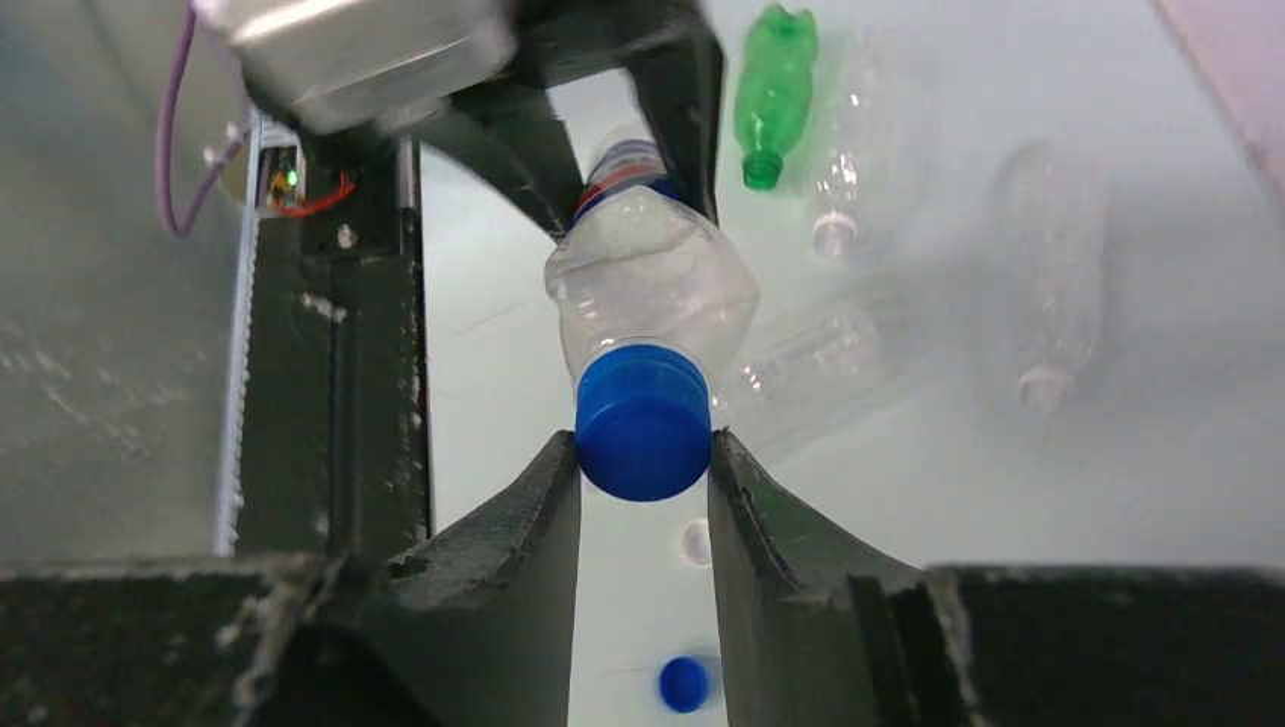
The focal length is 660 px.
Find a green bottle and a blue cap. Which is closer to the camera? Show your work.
Green bottle: pixel (773, 94), depth: about 50.6 cm
Blue cap: pixel (644, 430), depth: about 13.2 cm
Compare the depths: 13.2 < 50.6
Closer to the camera: blue cap
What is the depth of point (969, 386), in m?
0.471
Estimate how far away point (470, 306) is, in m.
0.481
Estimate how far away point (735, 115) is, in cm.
52.0
